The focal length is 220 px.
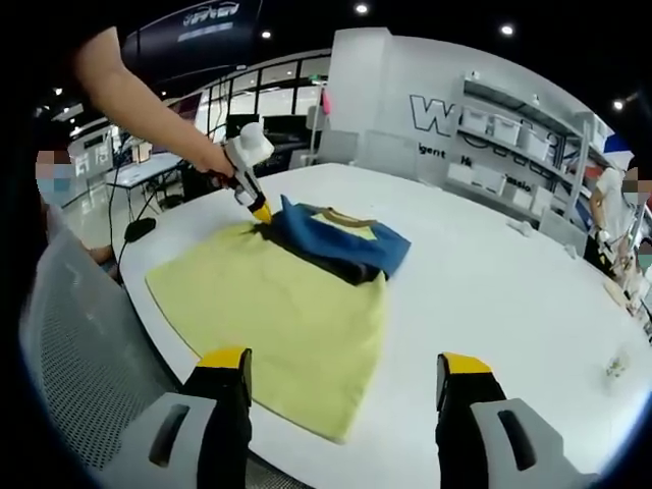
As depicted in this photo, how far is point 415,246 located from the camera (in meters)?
0.440

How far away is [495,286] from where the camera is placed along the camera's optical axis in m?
0.342

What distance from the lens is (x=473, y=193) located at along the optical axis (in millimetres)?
2068

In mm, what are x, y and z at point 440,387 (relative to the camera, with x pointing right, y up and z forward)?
(50, -65, 82)

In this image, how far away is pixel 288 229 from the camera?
0.390 meters

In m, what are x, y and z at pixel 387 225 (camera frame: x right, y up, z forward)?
(0.120, 0.071, 0.509)

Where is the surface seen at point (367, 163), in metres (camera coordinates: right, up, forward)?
(0.227, 0.713, 1.563)

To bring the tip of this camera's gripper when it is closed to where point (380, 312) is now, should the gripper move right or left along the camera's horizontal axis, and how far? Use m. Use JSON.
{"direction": "right", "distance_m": 0.041}

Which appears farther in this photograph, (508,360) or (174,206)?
(174,206)

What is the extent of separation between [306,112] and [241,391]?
4.019m

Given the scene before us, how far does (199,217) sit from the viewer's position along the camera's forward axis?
1.495ft

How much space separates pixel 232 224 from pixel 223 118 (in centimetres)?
539.4

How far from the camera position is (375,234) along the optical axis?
0.450 meters

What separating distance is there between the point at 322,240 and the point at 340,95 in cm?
271.8

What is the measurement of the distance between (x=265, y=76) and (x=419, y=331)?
4.931m

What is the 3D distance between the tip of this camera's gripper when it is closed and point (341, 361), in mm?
92

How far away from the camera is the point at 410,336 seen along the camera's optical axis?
0.241 m

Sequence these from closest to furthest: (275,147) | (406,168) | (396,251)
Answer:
(396,251)
(406,168)
(275,147)

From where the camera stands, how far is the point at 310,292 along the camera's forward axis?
28.7 centimetres

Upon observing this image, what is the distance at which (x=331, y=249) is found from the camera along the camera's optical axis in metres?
0.370

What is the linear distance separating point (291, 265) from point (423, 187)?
0.876 meters

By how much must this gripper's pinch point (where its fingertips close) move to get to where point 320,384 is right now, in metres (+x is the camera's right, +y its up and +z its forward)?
(-0.028, -0.069, 0.052)

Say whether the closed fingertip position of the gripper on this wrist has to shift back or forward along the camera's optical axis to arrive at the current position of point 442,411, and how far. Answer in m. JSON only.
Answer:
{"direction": "back", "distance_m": 0.061}

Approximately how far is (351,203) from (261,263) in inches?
14.63

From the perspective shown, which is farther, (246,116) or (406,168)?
(246,116)

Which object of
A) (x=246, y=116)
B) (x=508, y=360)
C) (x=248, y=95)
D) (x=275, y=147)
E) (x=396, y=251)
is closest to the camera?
(x=508, y=360)

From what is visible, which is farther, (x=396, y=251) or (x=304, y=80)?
(x=304, y=80)
